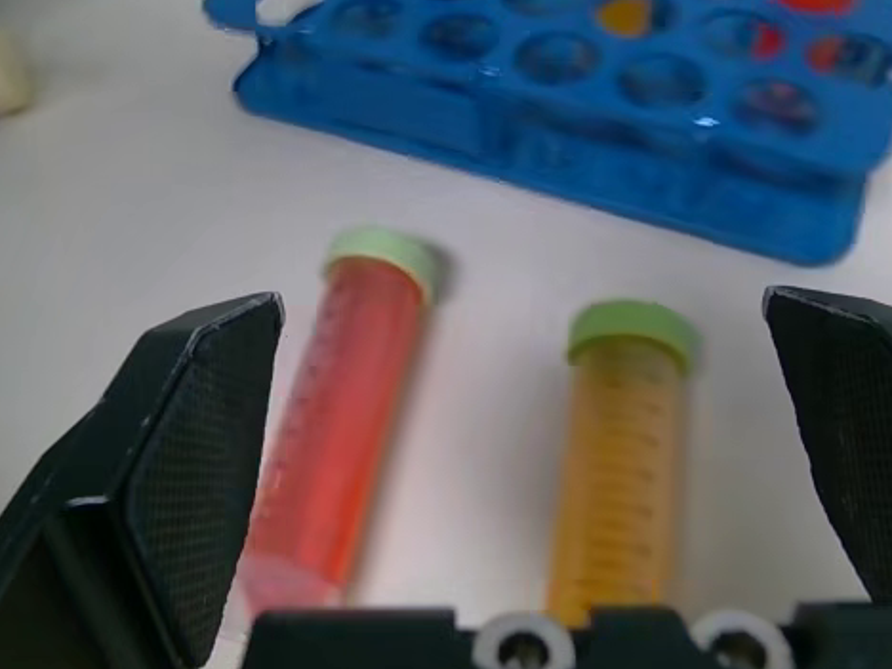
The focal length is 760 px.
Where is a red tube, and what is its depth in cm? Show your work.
Pixel: (338, 420)
Edges: (284, 411), (386, 442)
Span in the image = √((386 - 284)² + (442 - 411)²) = 107 px
Real span ≈ 2.9 cm
Depth = focal length · real span / span in the image = 760 · 2.9 / 107 = 20.6 cm
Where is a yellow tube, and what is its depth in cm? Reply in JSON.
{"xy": [624, 446], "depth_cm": 18.6}
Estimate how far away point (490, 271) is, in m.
0.252
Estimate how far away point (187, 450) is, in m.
0.071
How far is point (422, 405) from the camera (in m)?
0.225
